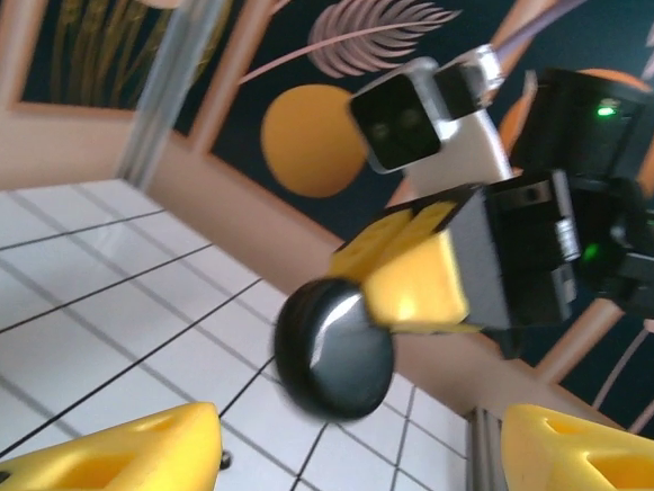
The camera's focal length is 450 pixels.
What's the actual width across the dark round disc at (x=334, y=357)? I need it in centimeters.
3.7cm

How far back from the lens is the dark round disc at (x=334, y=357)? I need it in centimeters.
14.3cm

